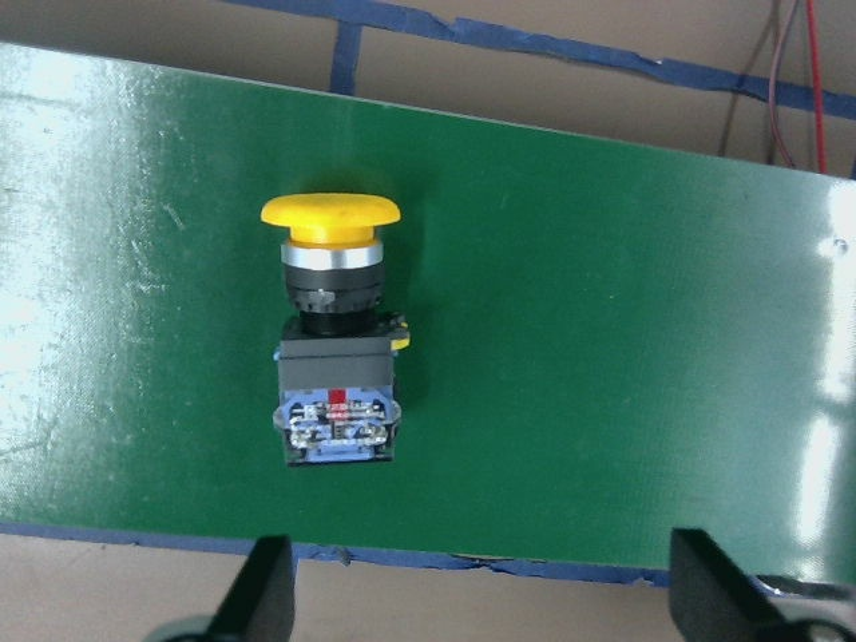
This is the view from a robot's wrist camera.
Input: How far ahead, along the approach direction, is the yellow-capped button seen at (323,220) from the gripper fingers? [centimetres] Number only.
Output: 1.8
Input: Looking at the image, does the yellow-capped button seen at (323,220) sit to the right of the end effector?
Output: no
